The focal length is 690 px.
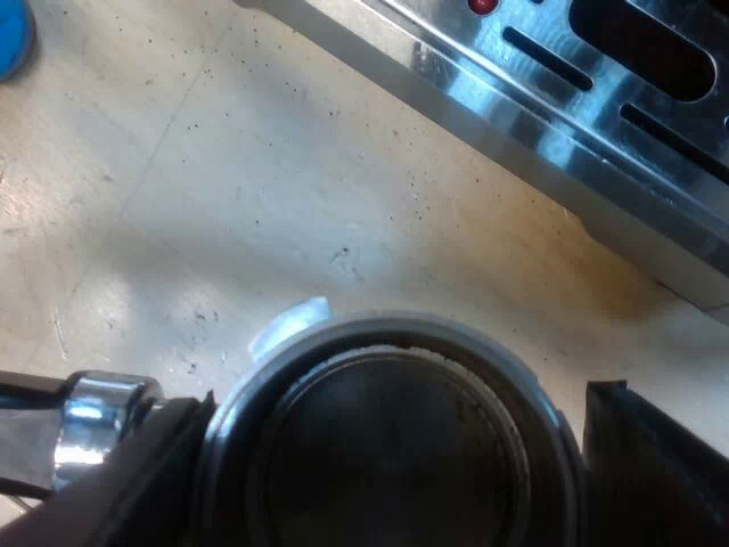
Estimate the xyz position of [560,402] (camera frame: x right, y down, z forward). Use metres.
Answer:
(0.082, 0.051, 0.307)

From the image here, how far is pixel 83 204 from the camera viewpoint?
0.31m

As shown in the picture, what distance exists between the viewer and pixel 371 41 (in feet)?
0.82

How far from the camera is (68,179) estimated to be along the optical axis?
1.012ft

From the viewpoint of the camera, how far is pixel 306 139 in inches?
11.97

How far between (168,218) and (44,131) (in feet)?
0.21

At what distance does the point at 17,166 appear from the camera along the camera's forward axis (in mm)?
309

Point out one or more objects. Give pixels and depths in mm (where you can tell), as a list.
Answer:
- holder (386, 421)
- small whitish scrap (289, 319): 309 mm

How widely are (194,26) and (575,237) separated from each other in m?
0.19

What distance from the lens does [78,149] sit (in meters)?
0.31

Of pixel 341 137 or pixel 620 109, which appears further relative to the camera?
pixel 341 137

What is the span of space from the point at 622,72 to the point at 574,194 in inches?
1.79

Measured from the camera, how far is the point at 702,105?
242mm

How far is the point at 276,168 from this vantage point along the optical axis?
1.001 ft

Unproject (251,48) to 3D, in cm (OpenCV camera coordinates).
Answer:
(-5.3, -10.3, 30.2)

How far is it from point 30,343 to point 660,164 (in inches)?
10.66

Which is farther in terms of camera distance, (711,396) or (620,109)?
(711,396)
